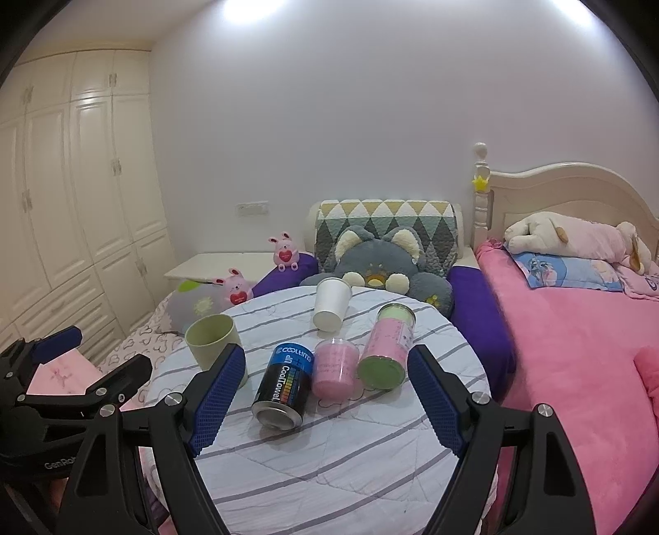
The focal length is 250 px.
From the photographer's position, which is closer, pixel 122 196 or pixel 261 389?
pixel 261 389

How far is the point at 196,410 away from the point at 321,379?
0.829 ft

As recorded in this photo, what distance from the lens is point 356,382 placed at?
0.349 m

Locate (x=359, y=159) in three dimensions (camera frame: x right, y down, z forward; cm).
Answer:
(17.2, -61.4, 115.9)

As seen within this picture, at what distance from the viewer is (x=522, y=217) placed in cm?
96.7

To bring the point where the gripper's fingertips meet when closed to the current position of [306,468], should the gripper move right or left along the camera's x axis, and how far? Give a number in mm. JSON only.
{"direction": "left", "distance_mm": 23}

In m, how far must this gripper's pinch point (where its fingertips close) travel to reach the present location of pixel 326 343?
0.221

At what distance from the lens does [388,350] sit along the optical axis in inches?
12.37

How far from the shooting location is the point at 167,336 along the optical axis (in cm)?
118.9

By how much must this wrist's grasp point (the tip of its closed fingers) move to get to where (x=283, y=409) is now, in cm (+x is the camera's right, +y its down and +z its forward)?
(-4.9, 11.0, 13.4)

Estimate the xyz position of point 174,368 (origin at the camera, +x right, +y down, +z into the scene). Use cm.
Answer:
(-27.8, 16.1, 38.7)

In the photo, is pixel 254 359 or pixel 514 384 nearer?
pixel 254 359

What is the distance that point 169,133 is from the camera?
142.4 centimetres

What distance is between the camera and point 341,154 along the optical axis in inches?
46.28

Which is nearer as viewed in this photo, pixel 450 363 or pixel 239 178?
pixel 450 363

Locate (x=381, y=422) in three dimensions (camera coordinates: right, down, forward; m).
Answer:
(0.070, 0.177, 0.280)

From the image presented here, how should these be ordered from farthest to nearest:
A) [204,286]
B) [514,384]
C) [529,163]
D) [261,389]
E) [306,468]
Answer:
[204,286] > [529,163] > [514,384] > [261,389] > [306,468]

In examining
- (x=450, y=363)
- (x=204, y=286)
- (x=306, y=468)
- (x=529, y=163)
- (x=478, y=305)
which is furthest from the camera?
(x=204, y=286)

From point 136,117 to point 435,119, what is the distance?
2.141 meters

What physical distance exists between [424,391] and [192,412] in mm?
88

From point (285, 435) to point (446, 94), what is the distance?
53.53 inches

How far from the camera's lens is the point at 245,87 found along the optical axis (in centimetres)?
112.1

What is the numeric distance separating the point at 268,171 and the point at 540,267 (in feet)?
4.777

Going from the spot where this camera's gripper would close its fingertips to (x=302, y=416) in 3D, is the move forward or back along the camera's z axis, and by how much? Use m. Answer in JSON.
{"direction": "forward", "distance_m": 0.144}

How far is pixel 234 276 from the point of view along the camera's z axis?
79.1cm

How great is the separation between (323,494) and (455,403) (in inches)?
9.06

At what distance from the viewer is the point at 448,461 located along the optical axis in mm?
208
